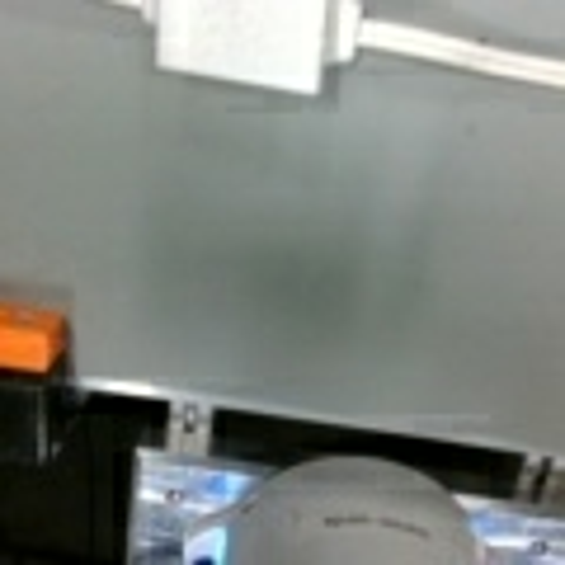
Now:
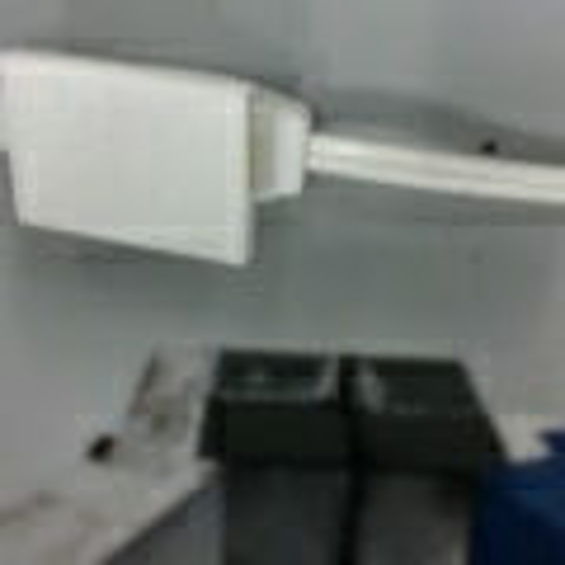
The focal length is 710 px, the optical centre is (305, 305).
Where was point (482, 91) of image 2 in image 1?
out of view
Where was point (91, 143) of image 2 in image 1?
[220, 1]
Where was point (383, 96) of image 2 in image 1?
out of view
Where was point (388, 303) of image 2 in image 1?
[407, 165]
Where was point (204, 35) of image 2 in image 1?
out of view
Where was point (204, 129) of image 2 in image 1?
out of view
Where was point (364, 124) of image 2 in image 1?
[399, 19]
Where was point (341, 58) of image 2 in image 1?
out of view
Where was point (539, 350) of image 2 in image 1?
[517, 207]
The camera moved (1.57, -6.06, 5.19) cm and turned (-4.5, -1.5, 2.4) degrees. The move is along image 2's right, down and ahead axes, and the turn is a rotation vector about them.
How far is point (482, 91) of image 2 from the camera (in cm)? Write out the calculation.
Match in image 1: out of view, so can't triangulate
Depth ≈ 13.8 cm
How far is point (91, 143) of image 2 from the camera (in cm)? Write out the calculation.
Match in image 1: (220, 1)
Lens distortion: small
With the camera's turn undone = (220, 1) rotated by (4.5, 1.5, -2.4) degrees = (222, -63)
Disparity in y = -63 - 143 = -206 px
Pixels from centre = -63 - 305 = -368 px
Depth = (focal length × move down - pixels from centre × move ahead) / disparity = (710 × (-6.06) - (-368) × 5.19) / (-206) = (-4302.6 - (-1909.92)) / (-206) = -2392.68 / (-206) = 11.6 cm
